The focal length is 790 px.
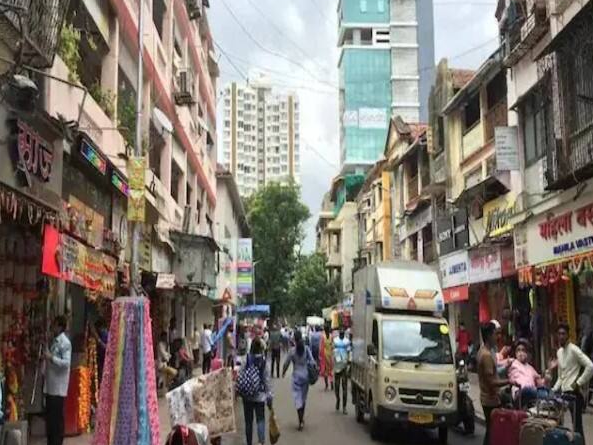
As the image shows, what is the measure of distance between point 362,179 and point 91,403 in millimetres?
59170

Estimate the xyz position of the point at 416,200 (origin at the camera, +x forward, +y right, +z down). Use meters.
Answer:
(38.26, 5.81, -1.06)

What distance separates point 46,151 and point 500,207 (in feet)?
55.2

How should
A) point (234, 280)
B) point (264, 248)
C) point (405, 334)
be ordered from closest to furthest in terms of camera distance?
1. point (405, 334)
2. point (234, 280)
3. point (264, 248)

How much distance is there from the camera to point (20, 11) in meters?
8.57

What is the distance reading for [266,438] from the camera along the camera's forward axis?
14181mm

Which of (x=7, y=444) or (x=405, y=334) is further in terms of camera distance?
(x=405, y=334)

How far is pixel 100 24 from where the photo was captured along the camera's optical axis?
54.5 ft

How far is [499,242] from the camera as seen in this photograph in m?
23.7

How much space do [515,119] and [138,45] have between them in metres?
10.7

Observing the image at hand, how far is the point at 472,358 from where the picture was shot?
2518cm

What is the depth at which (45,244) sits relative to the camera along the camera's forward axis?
10.3 m

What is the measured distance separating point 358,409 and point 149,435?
278 inches

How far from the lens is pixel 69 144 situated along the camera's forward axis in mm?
13047

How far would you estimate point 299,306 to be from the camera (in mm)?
74124

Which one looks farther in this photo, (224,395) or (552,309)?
(552,309)

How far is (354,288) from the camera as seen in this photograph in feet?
61.4

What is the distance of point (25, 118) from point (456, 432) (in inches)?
383

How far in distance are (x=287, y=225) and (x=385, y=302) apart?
5245cm

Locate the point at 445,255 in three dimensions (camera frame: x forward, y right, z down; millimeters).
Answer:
(30901, 5820, 1288)

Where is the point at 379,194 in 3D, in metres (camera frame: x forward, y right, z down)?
(50.42, 5.29, -1.78)

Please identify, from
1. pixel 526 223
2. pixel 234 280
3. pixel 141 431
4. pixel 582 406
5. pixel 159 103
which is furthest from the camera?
pixel 234 280
